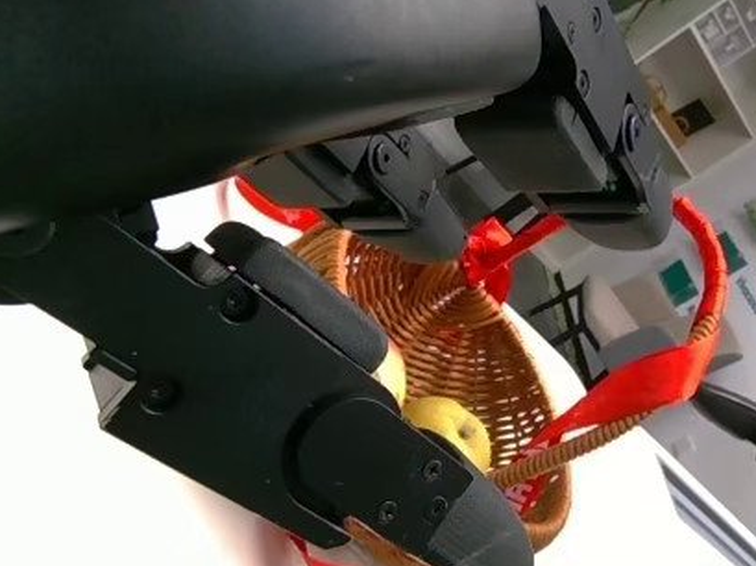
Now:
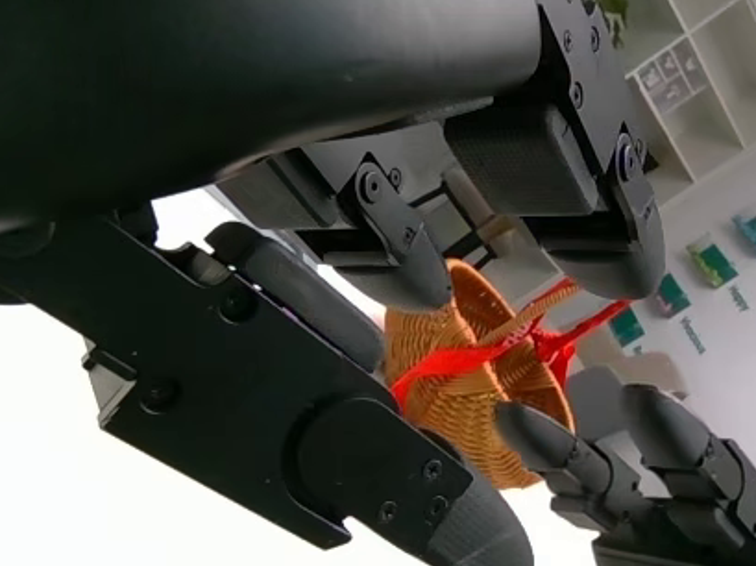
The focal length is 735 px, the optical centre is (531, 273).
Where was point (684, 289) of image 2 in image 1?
[741, 248]
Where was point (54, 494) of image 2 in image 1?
[108, 477]
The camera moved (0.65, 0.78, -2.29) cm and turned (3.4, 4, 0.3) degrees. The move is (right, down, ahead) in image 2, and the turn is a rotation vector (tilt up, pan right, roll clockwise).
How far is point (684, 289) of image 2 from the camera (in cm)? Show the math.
Same point in image 1: (741, 248)
Lens distortion: small
Without the rotation = (741, 248) rotated by (-3.4, -4, -0.3) degrees = (686, 291)
Shift in x = 686 - 684 = 2 px, too small to triangulate
Estimated depth ~ 378.4 cm
